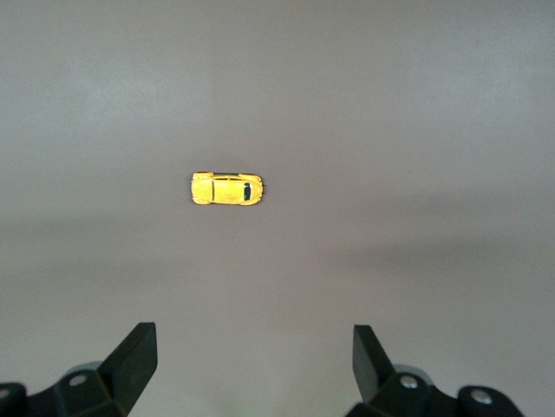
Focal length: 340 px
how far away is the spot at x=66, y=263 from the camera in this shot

0.551m

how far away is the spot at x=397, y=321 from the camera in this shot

0.565m

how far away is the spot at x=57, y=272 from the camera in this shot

0.555m

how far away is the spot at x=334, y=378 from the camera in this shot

0.594m

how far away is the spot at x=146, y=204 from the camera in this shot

0.526m

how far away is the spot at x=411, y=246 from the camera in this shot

0.534m

